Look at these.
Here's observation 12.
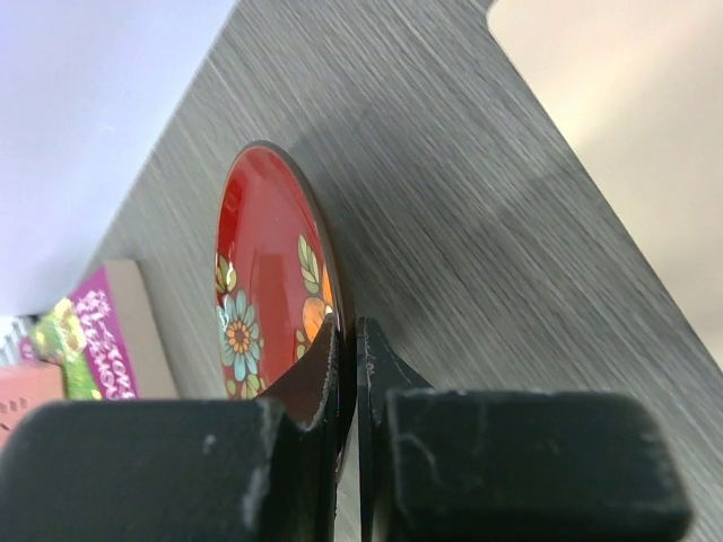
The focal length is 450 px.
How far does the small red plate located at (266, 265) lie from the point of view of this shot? 20.6 cm
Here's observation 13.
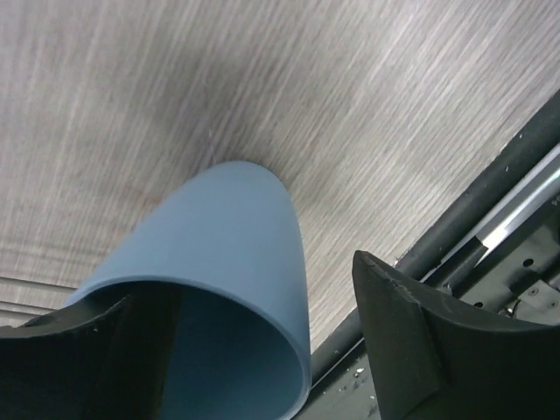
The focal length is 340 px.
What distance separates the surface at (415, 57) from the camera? 16.0 cm
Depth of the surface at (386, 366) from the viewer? 10.7 cm
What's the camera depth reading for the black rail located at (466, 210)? 20.7 cm
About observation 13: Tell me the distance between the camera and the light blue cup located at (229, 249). 9.9 cm
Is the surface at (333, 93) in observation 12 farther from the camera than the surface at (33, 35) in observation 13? yes
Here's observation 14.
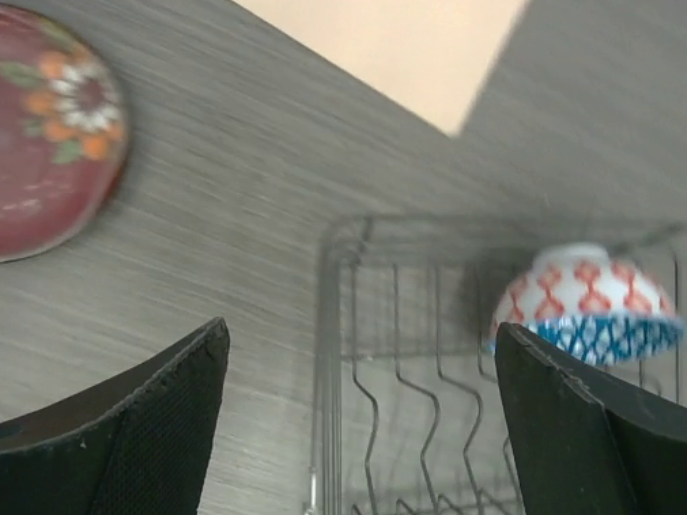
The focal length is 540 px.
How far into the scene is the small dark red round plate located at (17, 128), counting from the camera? 34.3 cm
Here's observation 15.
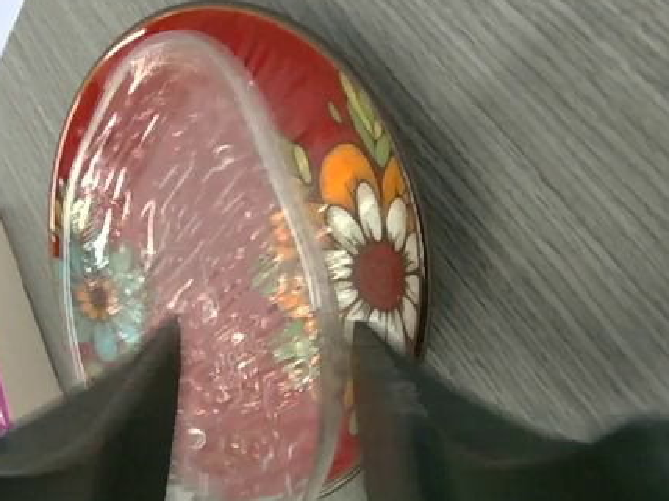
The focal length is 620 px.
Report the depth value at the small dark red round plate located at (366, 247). 16.6 cm
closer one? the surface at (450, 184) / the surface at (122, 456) the surface at (122, 456)
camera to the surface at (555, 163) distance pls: 14.8 cm
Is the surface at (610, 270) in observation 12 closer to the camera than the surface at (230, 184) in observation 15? yes
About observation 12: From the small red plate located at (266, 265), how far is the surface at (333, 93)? 9.2 cm
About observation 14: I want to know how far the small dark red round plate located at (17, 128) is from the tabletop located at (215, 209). 12.8 cm
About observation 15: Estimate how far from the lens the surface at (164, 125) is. 19.1 cm
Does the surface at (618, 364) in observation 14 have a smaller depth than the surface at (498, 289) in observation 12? no
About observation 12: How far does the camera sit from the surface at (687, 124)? 13.9 cm
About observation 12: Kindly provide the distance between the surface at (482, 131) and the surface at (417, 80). 3.9 cm
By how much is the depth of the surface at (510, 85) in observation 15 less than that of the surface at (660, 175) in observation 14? 27.3 cm
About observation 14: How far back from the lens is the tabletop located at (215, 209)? 36.7 cm
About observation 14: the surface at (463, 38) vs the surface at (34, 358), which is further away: the surface at (463, 38)
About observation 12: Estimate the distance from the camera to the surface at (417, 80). 19.4 cm
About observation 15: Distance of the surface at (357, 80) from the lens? 15.3 cm
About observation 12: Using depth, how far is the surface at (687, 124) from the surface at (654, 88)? 1.6 cm
